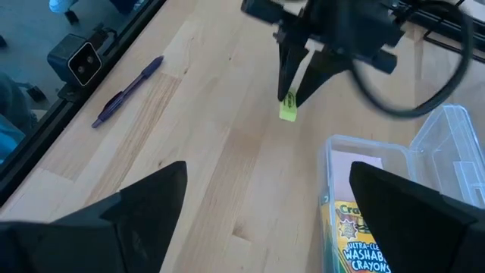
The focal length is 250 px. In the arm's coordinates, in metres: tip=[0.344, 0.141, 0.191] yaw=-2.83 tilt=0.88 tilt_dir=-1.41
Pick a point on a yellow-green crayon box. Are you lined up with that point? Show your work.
Yellow-green crayon box: at (355, 236)
Spot straight below the gripper: (215, 235)
Error right in the image ≈ 0.151 m
Error up in the image ≈ -0.002 m
Image right, in the arm's axes = (cos(yaw), sin(yaw)) = (cos(-2.83), sin(-2.83)) = (-0.952, -0.307)
Image up, in the arm's axes = (-sin(yaw), cos(yaw)) = (0.307, -0.952)
Move = error right × image right + error up × image up = 0.151 × (-0.952, -0.307) + (-0.002) × (0.307, -0.952) = (-0.144, -0.044) m
New position = tip + move = (0.344, 0.141) + (-0.144, -0.044) = (0.200, 0.097) m
Length of the move = √((-0.144)² + (-0.044)²) = 0.151 m
Lined up (within 0.02 m)? 0.151 ≥ 0.02, so no
